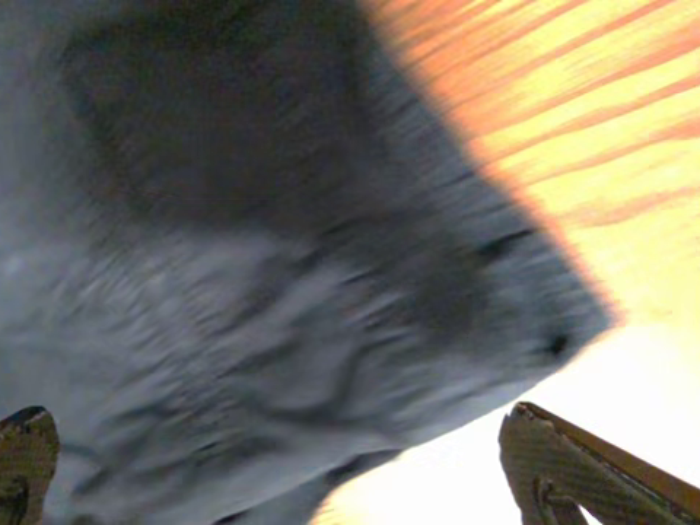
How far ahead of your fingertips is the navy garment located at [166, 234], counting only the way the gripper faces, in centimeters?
10.8 cm
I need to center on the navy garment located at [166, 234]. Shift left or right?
left
